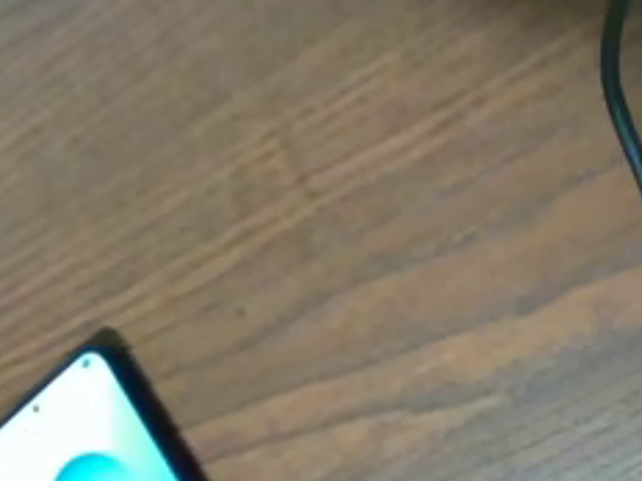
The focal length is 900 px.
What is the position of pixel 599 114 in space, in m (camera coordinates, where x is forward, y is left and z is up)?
(0.258, -0.081, 0.036)

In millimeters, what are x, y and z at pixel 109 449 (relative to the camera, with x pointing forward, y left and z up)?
(312, 72, -72)

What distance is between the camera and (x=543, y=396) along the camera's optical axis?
10.20 inches

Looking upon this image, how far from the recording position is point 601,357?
253 mm

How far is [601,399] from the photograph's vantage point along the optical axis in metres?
0.252

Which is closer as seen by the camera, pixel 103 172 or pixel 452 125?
pixel 452 125

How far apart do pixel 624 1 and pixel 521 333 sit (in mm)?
100

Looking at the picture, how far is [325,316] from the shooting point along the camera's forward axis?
11.43 inches

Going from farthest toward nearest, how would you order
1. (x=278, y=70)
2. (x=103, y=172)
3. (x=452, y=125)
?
(x=103, y=172) > (x=278, y=70) > (x=452, y=125)

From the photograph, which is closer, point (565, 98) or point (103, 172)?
point (565, 98)

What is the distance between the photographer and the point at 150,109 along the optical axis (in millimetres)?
323

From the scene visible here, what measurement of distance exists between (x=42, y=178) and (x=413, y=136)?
0.472ft

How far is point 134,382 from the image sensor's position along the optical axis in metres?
0.319

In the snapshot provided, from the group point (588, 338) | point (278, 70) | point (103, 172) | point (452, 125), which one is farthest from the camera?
point (103, 172)

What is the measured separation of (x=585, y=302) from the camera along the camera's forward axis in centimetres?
25.6

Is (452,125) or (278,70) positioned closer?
(452,125)

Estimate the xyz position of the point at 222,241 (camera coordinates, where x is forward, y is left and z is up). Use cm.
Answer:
(30.7, 3.2, -0.1)

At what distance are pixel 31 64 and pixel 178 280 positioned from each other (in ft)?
0.336

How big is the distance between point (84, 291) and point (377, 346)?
11.5 cm

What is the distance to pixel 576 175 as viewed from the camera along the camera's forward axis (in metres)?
0.259

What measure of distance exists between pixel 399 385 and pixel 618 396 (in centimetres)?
6.7

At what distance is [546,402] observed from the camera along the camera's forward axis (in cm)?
25.9

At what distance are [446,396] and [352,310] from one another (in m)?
0.041
